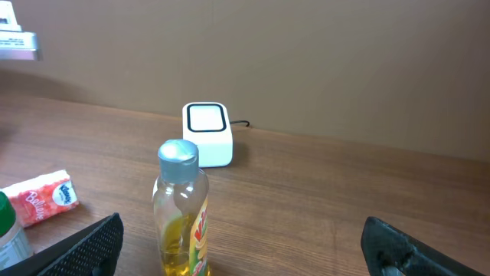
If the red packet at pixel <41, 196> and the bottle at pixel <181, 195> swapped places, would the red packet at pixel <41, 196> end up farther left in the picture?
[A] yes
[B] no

[B]

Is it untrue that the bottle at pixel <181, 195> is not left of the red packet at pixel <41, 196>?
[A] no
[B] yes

[A]

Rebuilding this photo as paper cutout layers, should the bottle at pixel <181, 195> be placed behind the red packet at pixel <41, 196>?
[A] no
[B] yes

[A]

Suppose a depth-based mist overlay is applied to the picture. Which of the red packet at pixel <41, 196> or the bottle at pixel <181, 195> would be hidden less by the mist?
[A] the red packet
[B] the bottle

[B]

